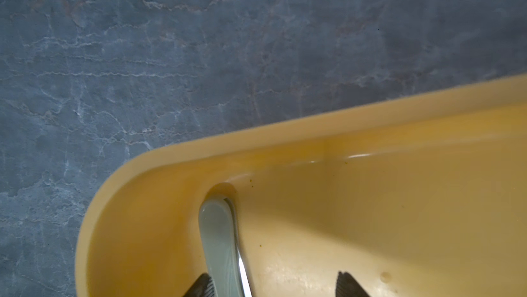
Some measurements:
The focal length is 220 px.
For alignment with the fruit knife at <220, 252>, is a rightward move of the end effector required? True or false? False
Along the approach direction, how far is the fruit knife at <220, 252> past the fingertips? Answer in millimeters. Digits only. 30
